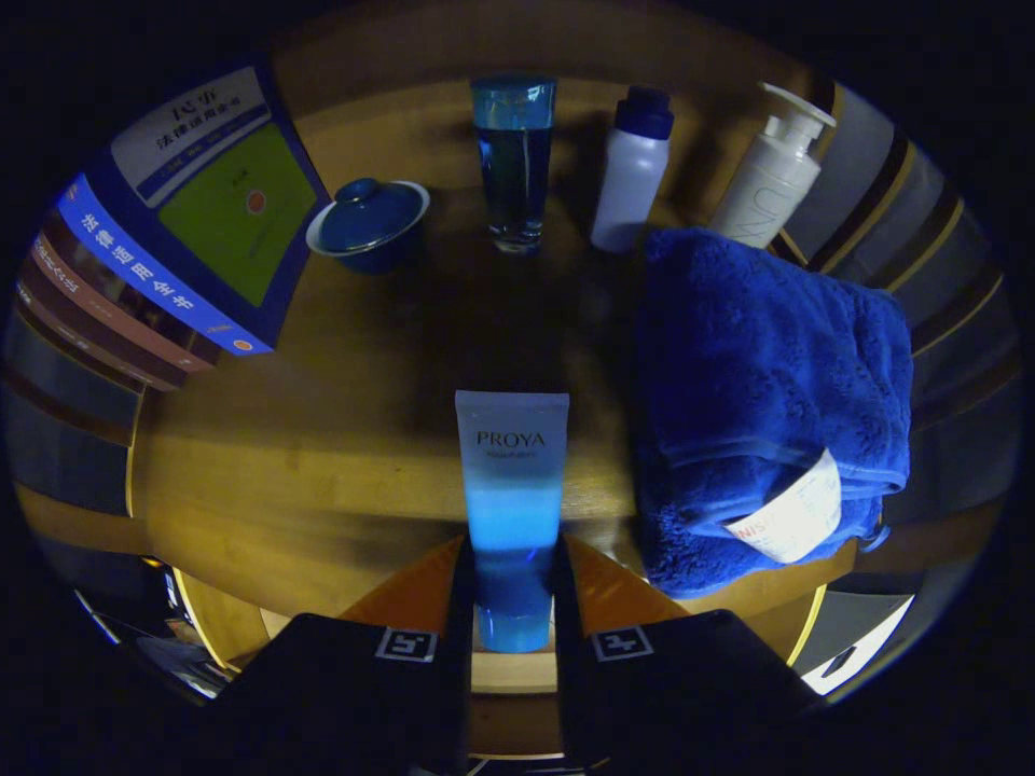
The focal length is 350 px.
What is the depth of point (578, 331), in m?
0.194
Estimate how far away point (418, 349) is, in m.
0.192
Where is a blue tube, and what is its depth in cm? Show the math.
Location: (511, 485)
Edge pixels: (468, 521), (559, 524)
Apparent size = sqrt((559 - 468)^2 + (524 - 521)^2) = 91 px
True size: about 3.1 cm
Distance = focal length * true size / apparent size = 350 * 3.1 / 91 = 11.9 cm
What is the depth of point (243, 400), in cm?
18.2
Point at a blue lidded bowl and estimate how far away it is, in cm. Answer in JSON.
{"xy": [368, 221], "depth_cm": 16.2}
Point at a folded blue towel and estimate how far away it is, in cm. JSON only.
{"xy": [768, 399], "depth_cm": 10.1}
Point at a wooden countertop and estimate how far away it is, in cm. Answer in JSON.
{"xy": [326, 454], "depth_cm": 17.1}
